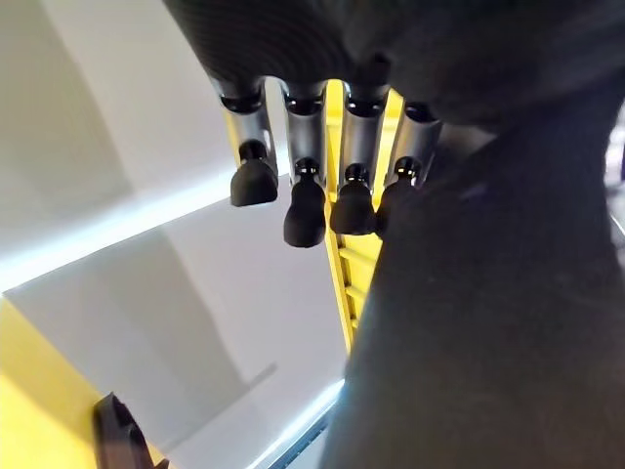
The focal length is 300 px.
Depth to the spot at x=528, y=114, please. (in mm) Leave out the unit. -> 65
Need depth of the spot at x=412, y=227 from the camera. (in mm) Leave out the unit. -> 72
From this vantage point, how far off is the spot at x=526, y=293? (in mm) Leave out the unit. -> 55
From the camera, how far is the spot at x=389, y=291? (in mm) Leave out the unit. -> 65
